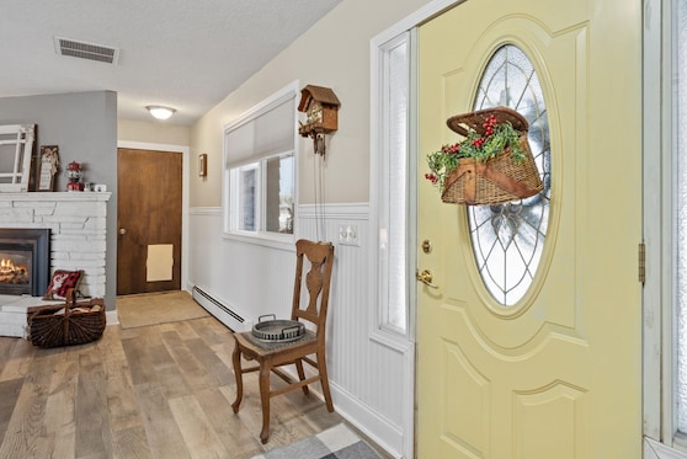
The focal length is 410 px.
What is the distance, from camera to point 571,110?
1.27 meters

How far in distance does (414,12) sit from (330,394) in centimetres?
215

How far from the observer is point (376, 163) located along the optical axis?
2.13 m

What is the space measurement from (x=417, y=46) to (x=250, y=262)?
2627 mm

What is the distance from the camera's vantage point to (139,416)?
241 cm

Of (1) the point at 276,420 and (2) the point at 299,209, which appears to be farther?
(2) the point at 299,209

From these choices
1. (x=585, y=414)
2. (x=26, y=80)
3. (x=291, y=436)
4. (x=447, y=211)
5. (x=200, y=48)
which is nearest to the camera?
(x=585, y=414)

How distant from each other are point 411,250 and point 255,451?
128 centimetres

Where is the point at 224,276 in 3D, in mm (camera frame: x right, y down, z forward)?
(-1320, 524, 4584)

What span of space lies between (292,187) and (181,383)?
64.3 inches

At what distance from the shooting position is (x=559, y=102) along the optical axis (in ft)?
4.28

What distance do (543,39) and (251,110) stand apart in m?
2.93

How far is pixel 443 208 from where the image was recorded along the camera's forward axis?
1742 mm

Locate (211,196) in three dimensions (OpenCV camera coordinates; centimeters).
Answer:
(-163, -41, 509)

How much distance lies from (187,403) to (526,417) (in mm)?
2051

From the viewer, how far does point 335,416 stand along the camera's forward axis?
94.0 inches

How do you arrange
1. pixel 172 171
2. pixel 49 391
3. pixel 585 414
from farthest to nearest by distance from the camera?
pixel 172 171 → pixel 49 391 → pixel 585 414

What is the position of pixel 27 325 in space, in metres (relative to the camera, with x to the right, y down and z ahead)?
(-2.89, 0.88, 3.83)

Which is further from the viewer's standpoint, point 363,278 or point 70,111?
point 70,111

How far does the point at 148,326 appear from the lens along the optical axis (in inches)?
170

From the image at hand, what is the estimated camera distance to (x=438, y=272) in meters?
1.77

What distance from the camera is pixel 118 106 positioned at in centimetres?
497

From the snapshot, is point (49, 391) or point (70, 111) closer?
point (49, 391)
